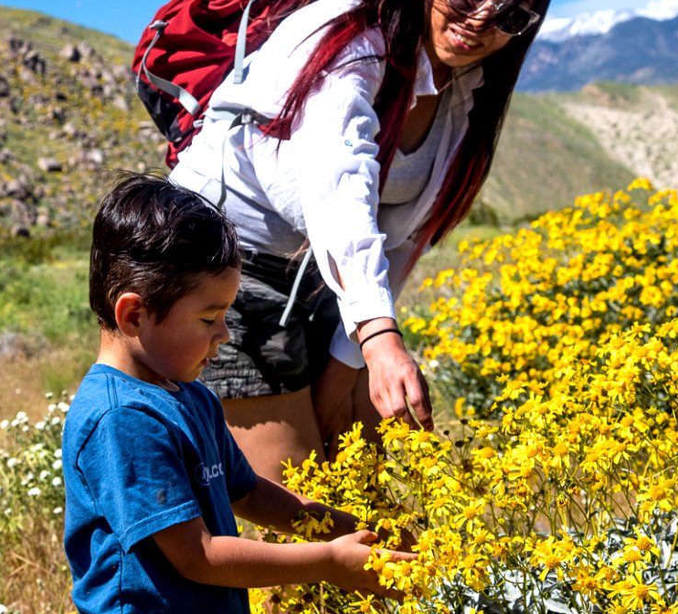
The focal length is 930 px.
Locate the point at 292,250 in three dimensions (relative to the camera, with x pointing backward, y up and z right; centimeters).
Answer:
(-210, 13, -10)

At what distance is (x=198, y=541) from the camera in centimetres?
142

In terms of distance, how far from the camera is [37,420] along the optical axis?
487 cm

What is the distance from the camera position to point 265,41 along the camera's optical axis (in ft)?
6.84

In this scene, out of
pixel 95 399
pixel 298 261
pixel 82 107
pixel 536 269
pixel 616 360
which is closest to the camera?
pixel 95 399

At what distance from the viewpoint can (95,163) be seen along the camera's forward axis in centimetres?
3004

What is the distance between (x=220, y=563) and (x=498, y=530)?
45cm

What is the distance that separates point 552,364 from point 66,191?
25404 mm

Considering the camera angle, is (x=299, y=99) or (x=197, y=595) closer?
(x=197, y=595)

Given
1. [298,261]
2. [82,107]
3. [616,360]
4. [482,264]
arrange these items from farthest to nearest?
[82,107]
[482,264]
[298,261]
[616,360]

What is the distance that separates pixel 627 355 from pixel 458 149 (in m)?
0.69

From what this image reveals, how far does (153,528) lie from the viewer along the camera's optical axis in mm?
1376

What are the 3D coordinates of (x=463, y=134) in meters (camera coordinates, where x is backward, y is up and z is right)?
(-2.17, 0.40, 0.29)

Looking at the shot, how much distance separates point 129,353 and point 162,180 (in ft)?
1.04

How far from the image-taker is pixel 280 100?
1.87 metres

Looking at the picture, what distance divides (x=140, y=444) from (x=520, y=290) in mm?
3024

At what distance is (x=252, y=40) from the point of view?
2.13m

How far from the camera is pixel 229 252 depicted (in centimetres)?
155

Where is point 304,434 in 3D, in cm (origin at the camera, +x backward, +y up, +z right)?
(-214, -29, -8)

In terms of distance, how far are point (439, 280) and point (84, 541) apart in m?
3.16

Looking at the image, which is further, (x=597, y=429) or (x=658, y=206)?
(x=658, y=206)

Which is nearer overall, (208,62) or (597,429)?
(597,429)

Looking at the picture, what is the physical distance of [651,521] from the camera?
174 cm
